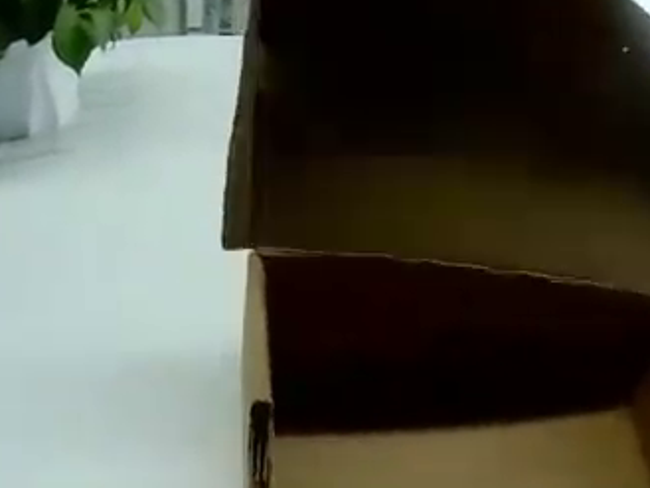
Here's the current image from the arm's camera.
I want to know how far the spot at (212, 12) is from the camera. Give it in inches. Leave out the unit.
101.3
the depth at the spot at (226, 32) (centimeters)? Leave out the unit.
255.4
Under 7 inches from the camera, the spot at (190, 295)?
no
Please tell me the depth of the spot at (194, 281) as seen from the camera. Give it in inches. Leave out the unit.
10.2
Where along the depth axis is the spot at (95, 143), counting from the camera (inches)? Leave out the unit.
15.5
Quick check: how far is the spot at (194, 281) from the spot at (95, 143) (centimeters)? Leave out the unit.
25.1
